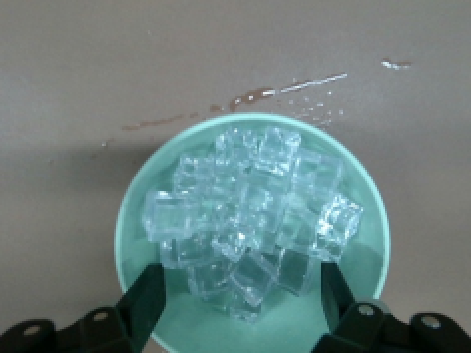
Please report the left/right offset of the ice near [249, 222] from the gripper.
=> 0.3 cm to the right.
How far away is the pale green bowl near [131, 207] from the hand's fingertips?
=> 6.5 cm.
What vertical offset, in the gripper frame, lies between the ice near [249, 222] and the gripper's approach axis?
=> 2.2 cm up.
